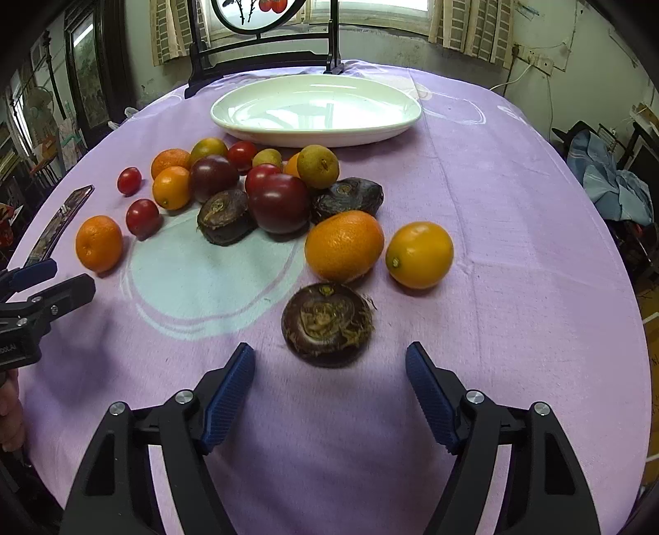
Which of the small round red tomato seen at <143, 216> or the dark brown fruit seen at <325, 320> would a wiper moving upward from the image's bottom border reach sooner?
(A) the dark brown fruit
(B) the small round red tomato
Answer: (A) the dark brown fruit
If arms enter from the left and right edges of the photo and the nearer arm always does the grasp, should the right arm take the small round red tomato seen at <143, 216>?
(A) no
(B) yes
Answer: (A) no
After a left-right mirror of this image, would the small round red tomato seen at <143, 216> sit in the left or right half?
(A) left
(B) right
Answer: (B) right
